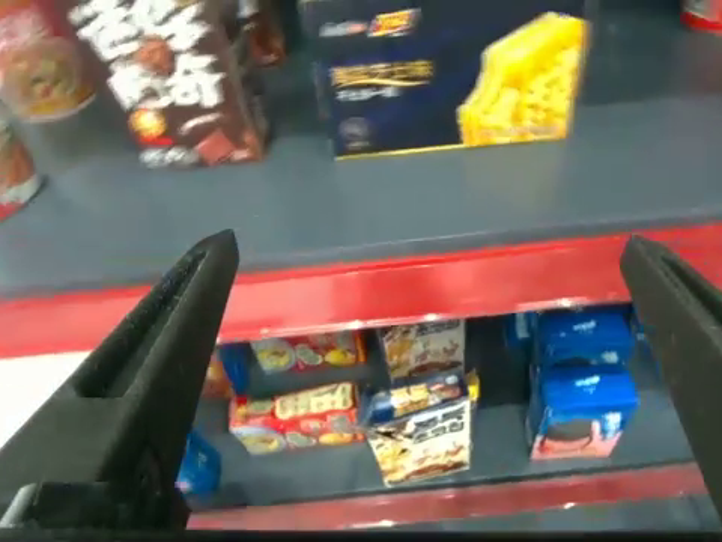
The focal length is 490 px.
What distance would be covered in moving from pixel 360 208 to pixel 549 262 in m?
0.121

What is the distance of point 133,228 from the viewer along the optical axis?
34.1cm

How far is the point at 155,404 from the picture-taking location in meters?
0.082

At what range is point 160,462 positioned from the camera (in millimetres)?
83

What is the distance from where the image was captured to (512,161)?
1.071 feet

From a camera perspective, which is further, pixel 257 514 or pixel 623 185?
pixel 257 514

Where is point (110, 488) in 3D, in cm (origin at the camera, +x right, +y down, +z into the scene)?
(-3.3, 2.9, 6.7)

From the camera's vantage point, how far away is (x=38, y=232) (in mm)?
354

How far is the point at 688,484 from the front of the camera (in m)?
0.540

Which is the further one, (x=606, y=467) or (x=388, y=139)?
(x=606, y=467)

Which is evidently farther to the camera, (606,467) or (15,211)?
(606,467)

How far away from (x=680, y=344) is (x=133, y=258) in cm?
30.9

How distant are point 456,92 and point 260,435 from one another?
440 mm

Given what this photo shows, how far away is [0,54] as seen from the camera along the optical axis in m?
0.412

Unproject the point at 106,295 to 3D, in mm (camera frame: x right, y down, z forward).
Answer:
(-156, 15, 309)

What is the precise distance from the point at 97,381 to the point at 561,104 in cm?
31.9

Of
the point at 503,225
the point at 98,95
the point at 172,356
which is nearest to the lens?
the point at 172,356

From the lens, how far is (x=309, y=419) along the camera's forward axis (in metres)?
0.558

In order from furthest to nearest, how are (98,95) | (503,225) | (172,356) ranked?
(98,95)
(503,225)
(172,356)

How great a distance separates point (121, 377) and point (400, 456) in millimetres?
494

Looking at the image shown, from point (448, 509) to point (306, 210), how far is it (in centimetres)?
40.5

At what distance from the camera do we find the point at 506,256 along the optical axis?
27.7 centimetres

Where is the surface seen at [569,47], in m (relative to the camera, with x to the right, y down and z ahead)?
(0.126, -0.135, 0.289)
